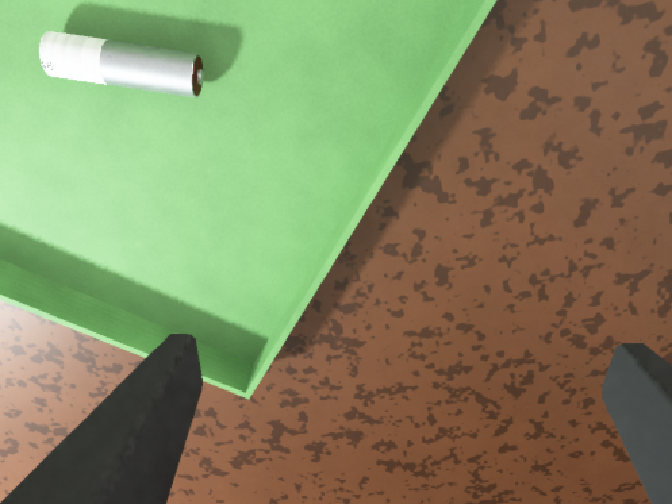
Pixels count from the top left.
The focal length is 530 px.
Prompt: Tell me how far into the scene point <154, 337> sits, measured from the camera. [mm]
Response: 242 millimeters

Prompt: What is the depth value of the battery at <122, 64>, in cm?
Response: 17.9 centimeters

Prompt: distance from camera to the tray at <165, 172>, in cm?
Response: 21.2 centimeters

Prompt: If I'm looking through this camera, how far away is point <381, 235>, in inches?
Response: 8.8 inches

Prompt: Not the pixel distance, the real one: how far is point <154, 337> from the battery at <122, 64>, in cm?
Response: 11.9 centimeters

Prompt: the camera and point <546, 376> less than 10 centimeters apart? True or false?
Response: False

